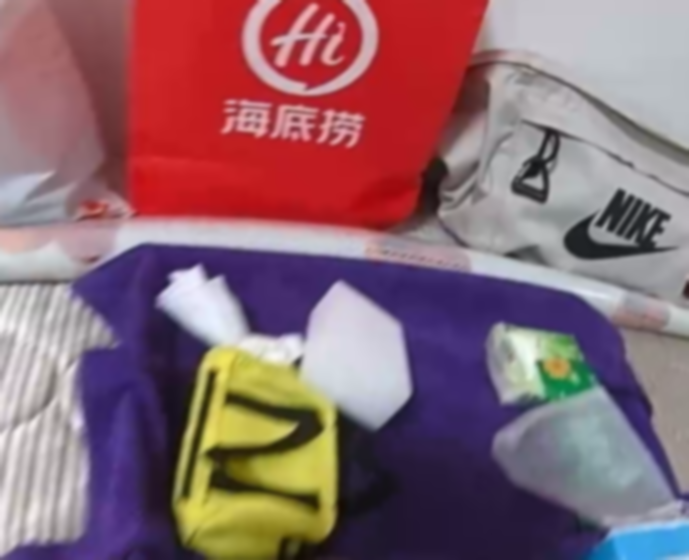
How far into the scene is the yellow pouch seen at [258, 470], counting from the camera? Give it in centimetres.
23.1
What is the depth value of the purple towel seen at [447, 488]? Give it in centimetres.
28.0
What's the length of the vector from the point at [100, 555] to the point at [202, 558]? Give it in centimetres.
4.3
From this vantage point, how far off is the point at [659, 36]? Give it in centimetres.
49.3
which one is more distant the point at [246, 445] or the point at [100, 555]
point at [246, 445]
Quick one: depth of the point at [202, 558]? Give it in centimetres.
19.4
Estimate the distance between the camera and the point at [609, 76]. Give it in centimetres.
52.4
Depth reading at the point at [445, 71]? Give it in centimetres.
36.7
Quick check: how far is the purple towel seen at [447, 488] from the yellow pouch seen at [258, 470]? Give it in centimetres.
11.3
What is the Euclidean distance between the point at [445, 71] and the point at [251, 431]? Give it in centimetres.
28.2
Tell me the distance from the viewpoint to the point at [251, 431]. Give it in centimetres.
24.6
